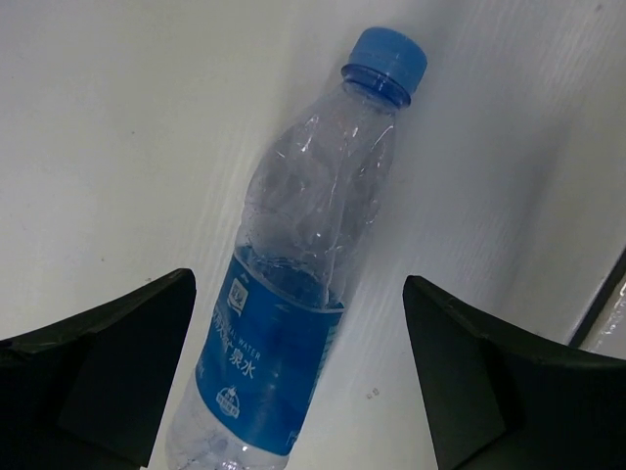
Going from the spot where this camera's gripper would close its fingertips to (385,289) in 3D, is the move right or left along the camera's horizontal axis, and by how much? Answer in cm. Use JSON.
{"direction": "right", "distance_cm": 4.5}

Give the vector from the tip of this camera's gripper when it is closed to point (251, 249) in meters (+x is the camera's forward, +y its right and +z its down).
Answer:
(0.031, -0.023, -0.012)

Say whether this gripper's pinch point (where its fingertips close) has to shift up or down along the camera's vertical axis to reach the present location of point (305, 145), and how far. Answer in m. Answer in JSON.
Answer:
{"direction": "up", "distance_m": 0.064}

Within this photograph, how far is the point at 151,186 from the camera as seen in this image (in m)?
0.214

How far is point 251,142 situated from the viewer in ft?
0.656

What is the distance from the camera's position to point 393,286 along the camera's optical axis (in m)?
0.206

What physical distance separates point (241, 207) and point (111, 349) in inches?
5.00

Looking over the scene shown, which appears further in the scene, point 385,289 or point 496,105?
point 385,289

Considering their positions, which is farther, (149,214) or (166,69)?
(149,214)

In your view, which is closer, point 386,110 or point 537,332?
point 386,110

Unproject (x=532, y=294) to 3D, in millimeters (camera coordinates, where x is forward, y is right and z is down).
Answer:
(196, 113, 29)

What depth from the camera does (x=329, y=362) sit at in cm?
22.2

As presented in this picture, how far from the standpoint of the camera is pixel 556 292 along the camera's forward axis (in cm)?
19.4

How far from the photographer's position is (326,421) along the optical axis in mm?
232

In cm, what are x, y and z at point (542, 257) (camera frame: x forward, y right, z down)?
(19.1, 11.5, 0.9)

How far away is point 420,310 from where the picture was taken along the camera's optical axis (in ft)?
0.421

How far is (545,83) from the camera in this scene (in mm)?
174

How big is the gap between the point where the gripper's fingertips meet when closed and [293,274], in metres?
0.012

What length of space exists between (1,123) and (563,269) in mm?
317

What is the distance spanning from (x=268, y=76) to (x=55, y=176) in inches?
5.45

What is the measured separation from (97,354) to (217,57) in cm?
16.0

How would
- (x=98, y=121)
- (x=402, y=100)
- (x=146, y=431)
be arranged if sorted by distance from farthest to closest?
(x=98, y=121), (x=402, y=100), (x=146, y=431)

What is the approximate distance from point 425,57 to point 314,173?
0.074 metres

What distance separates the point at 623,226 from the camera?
18.3 centimetres

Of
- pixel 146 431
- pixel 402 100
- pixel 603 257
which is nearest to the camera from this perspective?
pixel 146 431

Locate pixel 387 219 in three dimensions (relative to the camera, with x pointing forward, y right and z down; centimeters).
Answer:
(19.9, 3.9, -1.0)

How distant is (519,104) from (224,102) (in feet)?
0.471
